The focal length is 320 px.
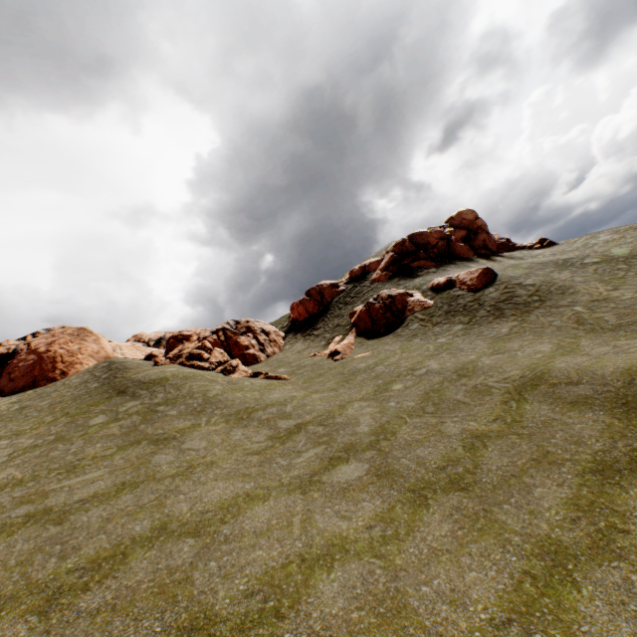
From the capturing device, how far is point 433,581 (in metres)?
6.26

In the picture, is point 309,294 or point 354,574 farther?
point 309,294

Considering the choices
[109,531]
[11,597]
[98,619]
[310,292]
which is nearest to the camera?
[98,619]

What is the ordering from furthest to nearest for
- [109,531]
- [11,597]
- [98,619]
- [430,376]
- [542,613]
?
[430,376] > [109,531] > [11,597] > [98,619] > [542,613]

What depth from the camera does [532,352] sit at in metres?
14.9

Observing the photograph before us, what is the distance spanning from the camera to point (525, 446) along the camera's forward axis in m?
9.49

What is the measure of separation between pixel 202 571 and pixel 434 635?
4.85 metres

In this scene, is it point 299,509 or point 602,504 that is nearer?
point 602,504

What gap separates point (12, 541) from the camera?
8.73 metres

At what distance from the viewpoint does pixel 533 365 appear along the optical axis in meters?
13.4

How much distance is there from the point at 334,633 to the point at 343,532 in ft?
7.60

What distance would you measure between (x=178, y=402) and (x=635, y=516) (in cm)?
1783

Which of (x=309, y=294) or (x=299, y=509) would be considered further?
(x=309, y=294)

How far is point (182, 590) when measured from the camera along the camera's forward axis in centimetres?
668

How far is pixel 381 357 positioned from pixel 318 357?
694 cm

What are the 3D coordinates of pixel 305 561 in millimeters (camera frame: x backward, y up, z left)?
(-7051, -5387, 297)

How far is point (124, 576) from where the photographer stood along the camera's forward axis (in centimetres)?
720

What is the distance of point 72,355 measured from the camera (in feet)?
92.4

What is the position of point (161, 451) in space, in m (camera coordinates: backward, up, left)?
(-12.92, -5.39, 6.36)

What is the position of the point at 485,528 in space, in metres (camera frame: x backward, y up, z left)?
(-7.29, -4.79, -3.82)

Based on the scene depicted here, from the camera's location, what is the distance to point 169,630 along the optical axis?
5945 mm

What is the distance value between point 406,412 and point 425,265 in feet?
75.9

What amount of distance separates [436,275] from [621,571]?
1078 inches
